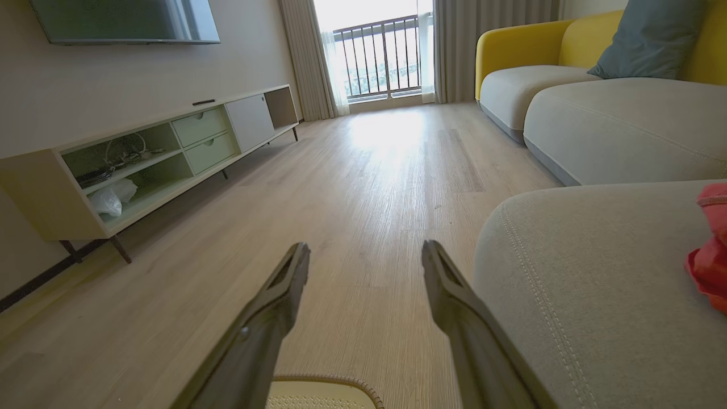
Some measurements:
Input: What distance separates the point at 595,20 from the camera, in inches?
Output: 64.9
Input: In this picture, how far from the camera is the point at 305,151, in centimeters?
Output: 227.7
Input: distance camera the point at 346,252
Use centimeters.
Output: 98.8
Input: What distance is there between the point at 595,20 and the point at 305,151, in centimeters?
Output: 211.2
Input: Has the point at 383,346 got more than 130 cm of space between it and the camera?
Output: no
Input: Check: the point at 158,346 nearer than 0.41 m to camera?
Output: no
